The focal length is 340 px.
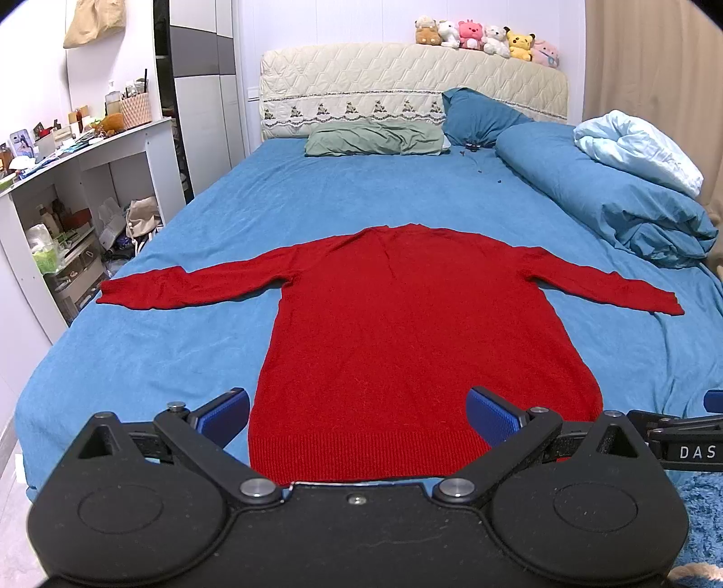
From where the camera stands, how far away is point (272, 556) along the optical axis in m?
0.043

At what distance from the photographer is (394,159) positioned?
1.273 meters

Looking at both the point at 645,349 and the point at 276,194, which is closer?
the point at 645,349

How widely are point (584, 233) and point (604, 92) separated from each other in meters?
0.990

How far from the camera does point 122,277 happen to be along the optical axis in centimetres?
57.4

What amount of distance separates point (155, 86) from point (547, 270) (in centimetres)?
131.7

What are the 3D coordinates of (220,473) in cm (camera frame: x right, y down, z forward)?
(-3.1, 3.6, 6.4)

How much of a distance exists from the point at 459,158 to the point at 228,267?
114.5 centimetres

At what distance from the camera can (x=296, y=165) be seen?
1.224 meters

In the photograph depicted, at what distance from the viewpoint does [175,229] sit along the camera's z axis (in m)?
0.744

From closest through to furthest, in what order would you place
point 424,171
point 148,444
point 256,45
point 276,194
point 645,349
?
1. point 148,444
2. point 645,349
3. point 276,194
4. point 424,171
5. point 256,45

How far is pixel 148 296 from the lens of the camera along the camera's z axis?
0.527 metres

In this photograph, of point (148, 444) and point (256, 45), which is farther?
point (256, 45)

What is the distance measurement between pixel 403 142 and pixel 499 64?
2.854ft

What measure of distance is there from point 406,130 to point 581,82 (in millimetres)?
1125

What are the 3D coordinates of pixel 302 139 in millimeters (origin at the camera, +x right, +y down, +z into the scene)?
(-305, -925, 1582)

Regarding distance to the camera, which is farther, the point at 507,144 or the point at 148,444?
the point at 507,144

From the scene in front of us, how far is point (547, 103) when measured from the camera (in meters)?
1.436

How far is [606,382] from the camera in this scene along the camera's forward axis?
0.361 meters

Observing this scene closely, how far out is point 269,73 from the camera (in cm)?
144.3

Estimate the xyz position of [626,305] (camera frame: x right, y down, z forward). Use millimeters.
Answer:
(496, -17, 477)

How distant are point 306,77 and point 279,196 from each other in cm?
106.1

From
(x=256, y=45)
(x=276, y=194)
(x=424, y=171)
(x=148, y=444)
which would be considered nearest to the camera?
(x=148, y=444)
